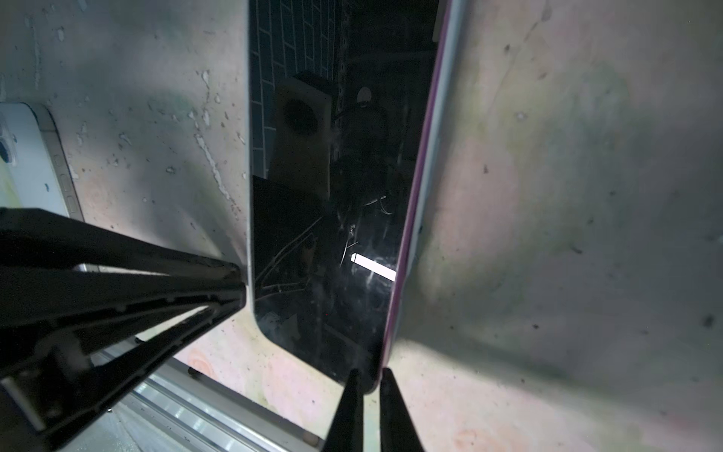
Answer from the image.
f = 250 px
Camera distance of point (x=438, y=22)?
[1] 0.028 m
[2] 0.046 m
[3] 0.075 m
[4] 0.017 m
3
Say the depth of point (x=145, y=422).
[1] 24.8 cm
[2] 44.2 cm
1
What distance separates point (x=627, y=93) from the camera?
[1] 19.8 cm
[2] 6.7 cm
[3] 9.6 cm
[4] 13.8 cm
2
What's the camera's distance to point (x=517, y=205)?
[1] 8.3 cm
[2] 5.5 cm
1
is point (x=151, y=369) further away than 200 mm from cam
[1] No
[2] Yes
1
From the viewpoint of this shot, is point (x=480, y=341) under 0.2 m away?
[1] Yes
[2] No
1
